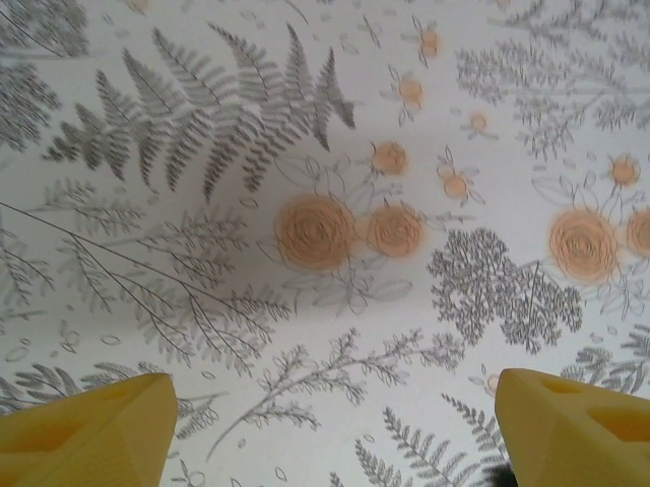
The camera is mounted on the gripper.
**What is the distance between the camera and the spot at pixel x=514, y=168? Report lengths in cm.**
About 22 centimeters from the camera.

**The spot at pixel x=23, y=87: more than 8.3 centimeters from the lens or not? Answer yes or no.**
yes

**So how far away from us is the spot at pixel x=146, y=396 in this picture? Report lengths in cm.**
Somewhere near 8 centimeters.

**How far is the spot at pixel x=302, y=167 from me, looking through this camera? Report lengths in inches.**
The depth is 8 inches.

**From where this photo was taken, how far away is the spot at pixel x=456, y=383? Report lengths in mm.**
Estimated at 193 millimeters.

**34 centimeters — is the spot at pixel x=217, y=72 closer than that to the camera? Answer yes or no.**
yes

